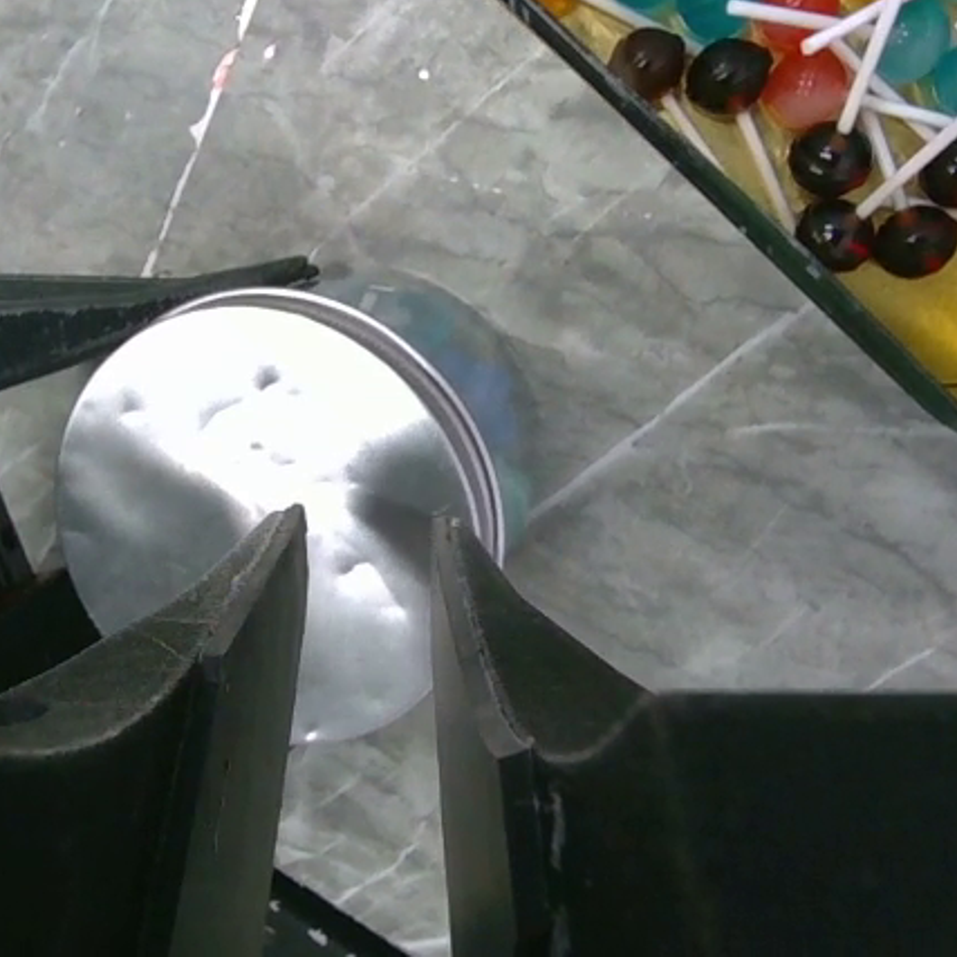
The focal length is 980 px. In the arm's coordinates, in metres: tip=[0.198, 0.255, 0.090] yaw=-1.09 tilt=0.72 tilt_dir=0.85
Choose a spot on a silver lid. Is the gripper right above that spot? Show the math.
Silver lid: at (267, 406)
Where the gripper would land: (390, 511)
Error right in the picture ≈ -0.022 m
Error up in the picture ≈ 0.016 m
Picture right, in the arm's axes = (cos(yaw), sin(yaw)) = (cos(-1.09), sin(-1.09)) = (0.462, -0.887)
Picture up, in the arm's axes = (-sin(yaw), cos(yaw)) = (0.887, 0.462)
Move = error right * picture right + error up * picture up = -0.022 * (0.462, -0.887) + 0.016 * (0.887, 0.462) = (0.004, 0.027) m
Target = tip + move = (0.198, 0.255) + (0.004, 0.027) = (0.202, 0.282) m
Distance to move = sqrt(0.004^2 + 0.027^2) = 0.027 m
Lined up (within 0.02 m)? 0.027 >= 0.02, so no
